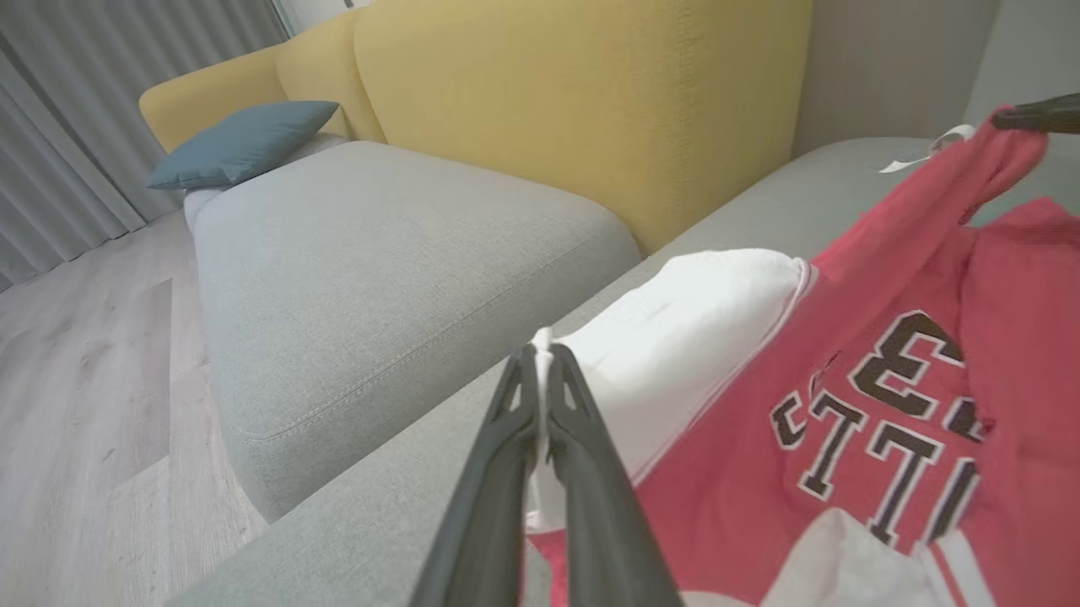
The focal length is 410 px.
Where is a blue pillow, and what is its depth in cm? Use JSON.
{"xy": [241, 148], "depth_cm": 116.9}
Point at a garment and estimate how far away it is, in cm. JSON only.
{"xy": [894, 418], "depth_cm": 20.6}
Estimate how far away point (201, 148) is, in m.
1.217
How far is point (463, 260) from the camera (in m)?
0.505
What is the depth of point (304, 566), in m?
0.239
